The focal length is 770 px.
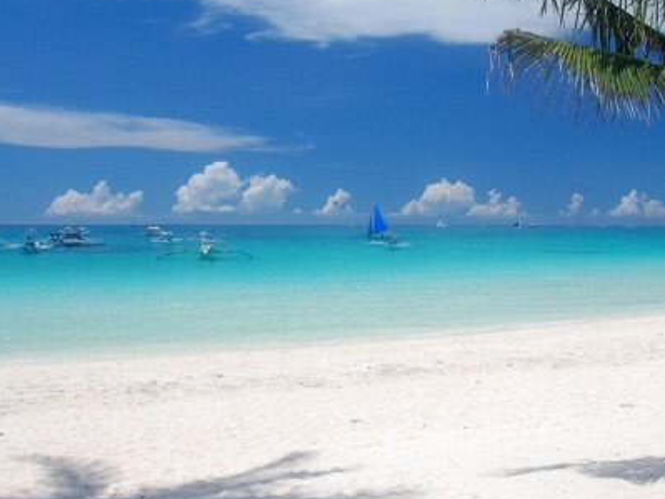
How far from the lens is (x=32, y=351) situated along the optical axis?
1674 centimetres

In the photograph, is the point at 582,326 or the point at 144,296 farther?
the point at 144,296

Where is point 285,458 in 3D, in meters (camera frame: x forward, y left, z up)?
(7.72, 0.46, -2.07)

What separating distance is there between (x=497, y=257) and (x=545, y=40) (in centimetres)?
5450

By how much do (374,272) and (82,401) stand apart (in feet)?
102

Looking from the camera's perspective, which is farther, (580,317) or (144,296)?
(144,296)

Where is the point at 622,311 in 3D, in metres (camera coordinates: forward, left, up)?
(23.03, -8.83, -1.88)

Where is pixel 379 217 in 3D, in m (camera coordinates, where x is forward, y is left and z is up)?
(68.76, -4.21, 2.85)

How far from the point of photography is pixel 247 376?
12.7 meters

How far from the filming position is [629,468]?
6336 millimetres

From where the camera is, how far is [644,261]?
53.0 metres

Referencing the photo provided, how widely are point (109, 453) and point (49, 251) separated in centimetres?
6328

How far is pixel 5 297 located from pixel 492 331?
1867 centimetres

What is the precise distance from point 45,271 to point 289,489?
129ft

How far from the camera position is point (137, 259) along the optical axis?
56.6 meters

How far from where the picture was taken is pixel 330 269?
45.0 m

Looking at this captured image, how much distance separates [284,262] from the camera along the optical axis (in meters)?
52.2

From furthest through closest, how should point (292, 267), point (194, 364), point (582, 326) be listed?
point (292, 267)
point (582, 326)
point (194, 364)

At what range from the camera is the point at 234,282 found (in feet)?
114

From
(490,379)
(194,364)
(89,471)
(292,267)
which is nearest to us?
(89,471)

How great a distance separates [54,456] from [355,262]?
44033 mm

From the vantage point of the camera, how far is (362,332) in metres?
18.9

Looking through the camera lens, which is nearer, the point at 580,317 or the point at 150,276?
the point at 580,317
